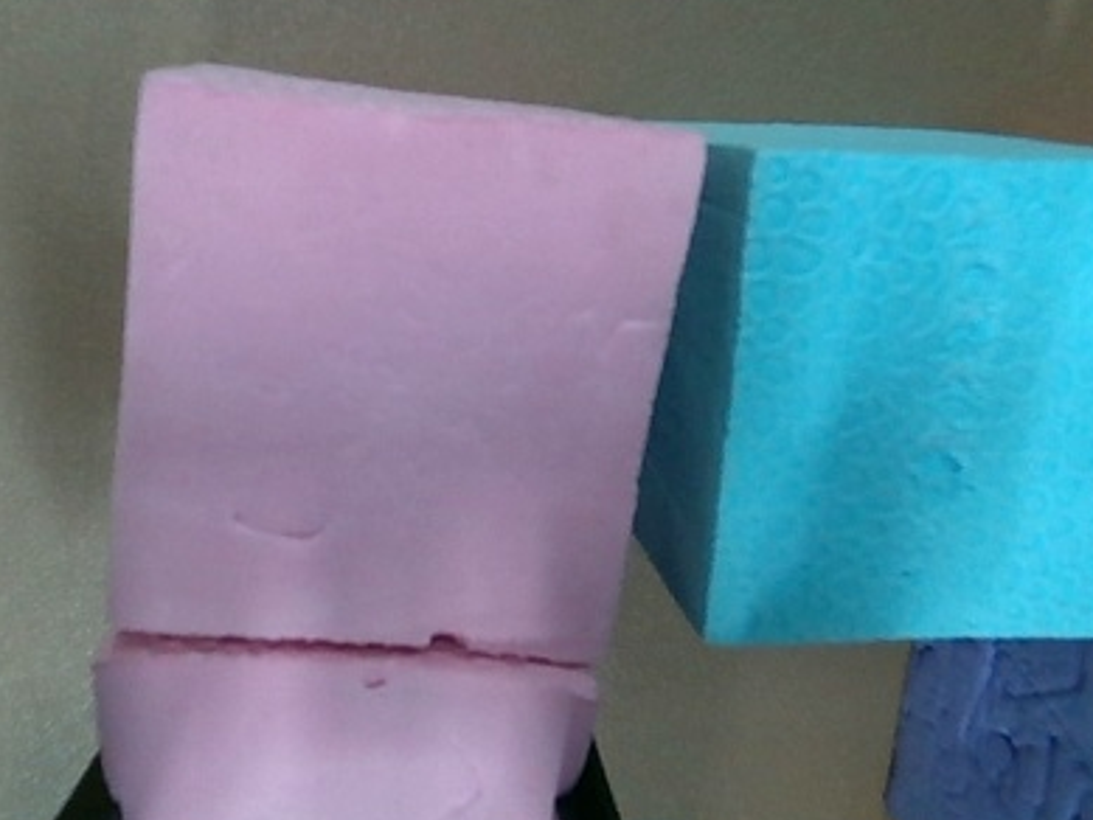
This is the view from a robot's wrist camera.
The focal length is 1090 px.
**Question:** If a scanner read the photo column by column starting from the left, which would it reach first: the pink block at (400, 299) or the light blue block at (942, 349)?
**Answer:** The pink block.

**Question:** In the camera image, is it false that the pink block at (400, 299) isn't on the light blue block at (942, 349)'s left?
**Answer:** Yes.

